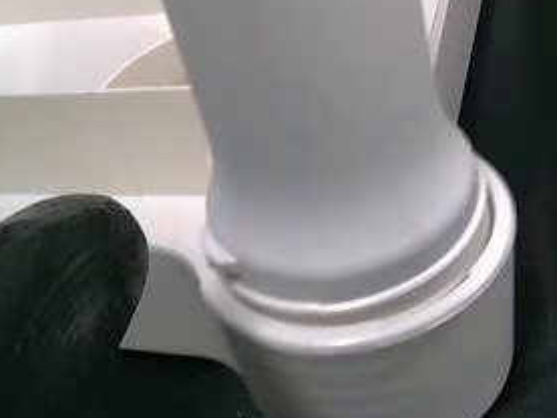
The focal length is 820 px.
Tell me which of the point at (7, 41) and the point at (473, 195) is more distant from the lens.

the point at (7, 41)

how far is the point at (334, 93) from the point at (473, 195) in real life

roughly 3.0 cm

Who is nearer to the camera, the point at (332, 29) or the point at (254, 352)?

the point at (332, 29)

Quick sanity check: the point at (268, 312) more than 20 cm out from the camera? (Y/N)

N

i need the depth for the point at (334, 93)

roughly 9.0 cm

